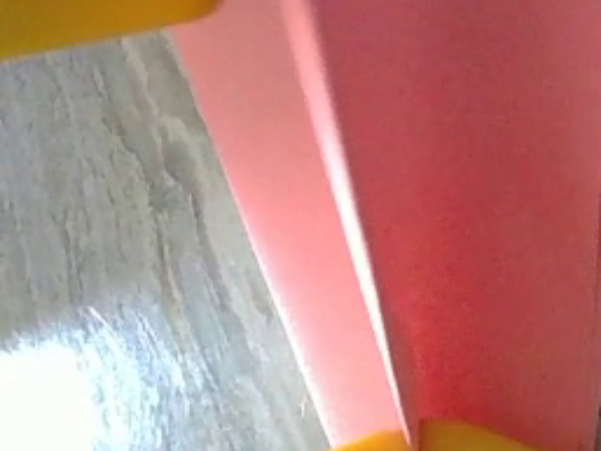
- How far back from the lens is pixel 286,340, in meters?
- ~0.125m
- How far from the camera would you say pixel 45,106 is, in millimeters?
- ~185mm
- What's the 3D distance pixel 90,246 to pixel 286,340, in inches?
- ~2.3in
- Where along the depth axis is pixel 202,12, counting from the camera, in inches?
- ~3.2in
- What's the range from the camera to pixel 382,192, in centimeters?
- ~9.8cm
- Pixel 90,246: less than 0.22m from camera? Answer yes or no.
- yes
